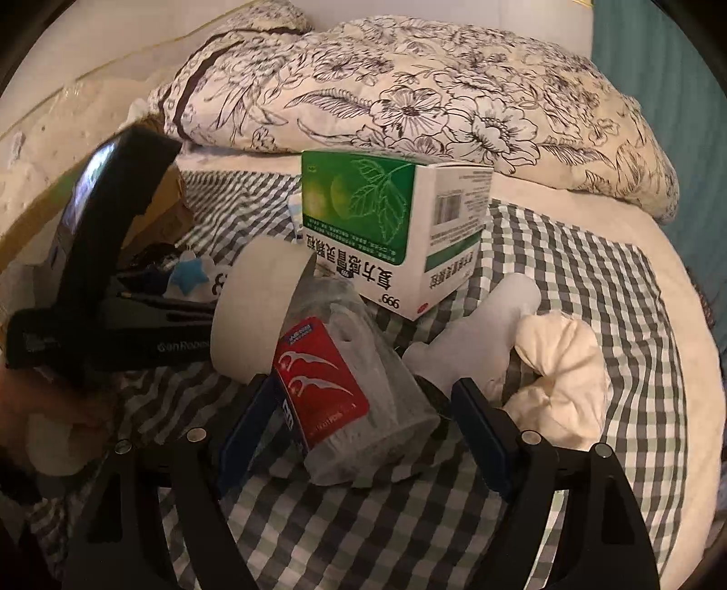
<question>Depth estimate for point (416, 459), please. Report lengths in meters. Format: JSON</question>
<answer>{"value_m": 0.123}</answer>
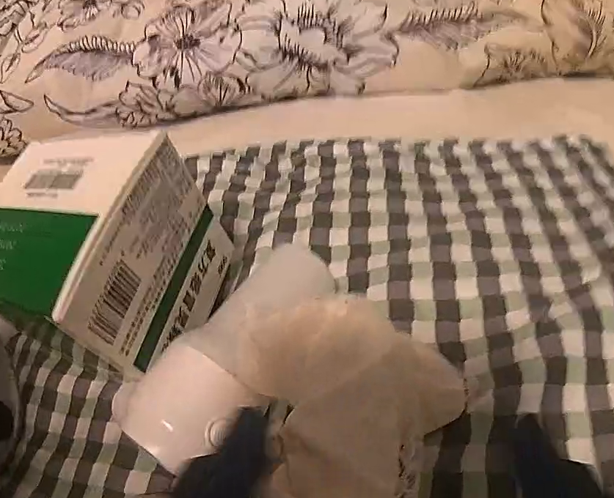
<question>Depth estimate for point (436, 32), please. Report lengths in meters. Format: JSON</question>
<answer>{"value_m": 0.355}</answer>
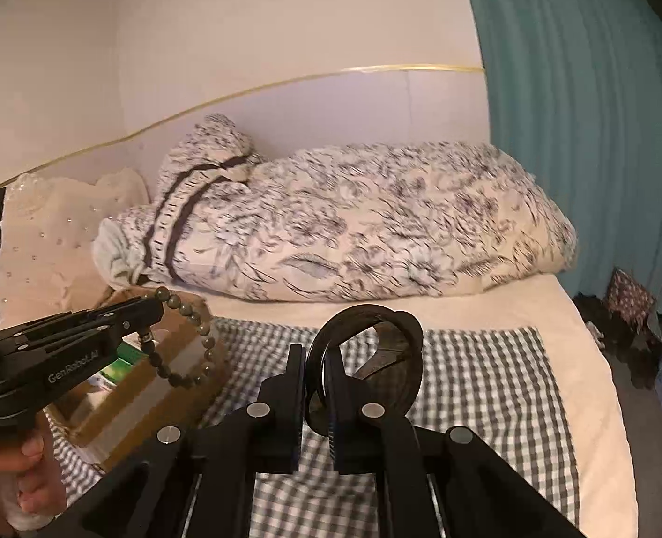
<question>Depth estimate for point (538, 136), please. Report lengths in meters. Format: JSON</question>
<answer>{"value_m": 0.928}</answer>
